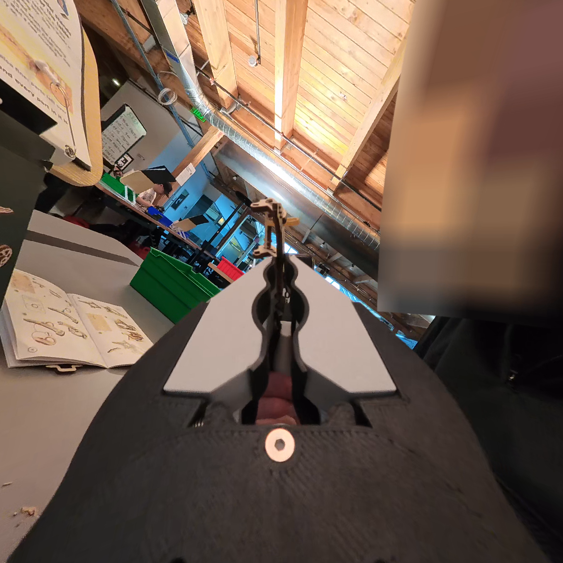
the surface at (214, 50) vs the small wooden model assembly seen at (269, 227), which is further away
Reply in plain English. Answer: I'd go with the surface at (214, 50).
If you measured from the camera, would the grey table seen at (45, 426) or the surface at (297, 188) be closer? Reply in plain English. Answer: That would be the grey table seen at (45, 426).
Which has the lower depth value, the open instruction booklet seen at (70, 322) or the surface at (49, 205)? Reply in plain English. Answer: The open instruction booklet seen at (70, 322) is the nearer one.
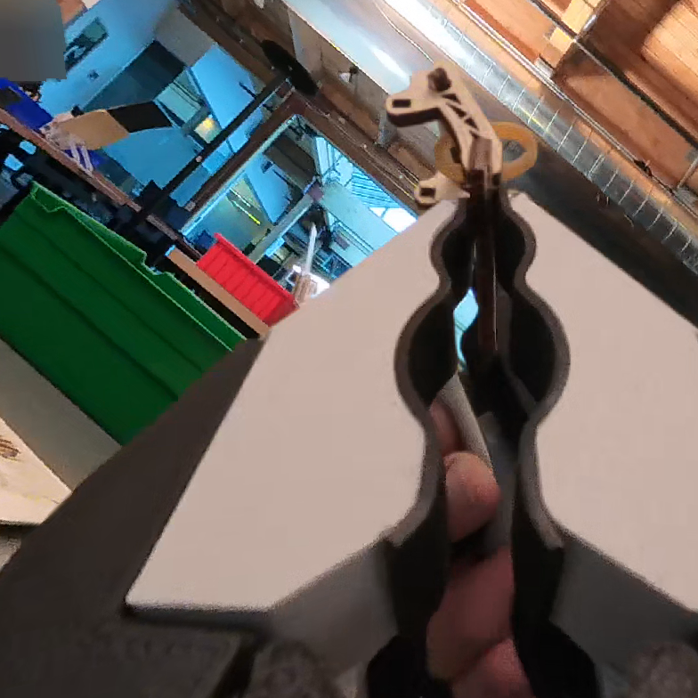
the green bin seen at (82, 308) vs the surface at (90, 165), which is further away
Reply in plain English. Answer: I'd go with the surface at (90, 165).
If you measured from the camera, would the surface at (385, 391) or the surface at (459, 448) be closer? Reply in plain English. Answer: That would be the surface at (385, 391).
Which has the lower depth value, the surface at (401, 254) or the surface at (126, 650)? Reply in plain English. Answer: The surface at (126, 650) is the nearer one.
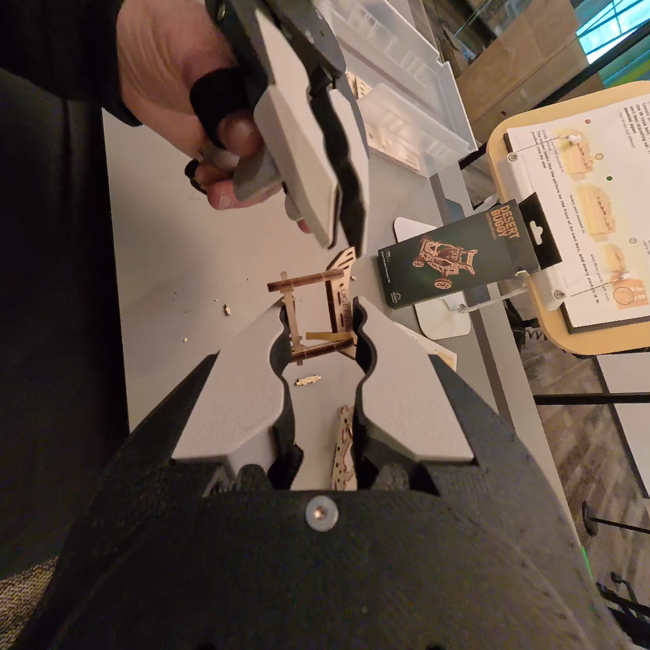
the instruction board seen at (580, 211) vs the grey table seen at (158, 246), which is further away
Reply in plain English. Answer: I'd go with the instruction board.
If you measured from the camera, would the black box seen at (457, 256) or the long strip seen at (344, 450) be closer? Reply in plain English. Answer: That would be the long strip.
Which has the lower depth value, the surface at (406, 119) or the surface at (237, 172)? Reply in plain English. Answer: The surface at (237, 172) is the nearer one.
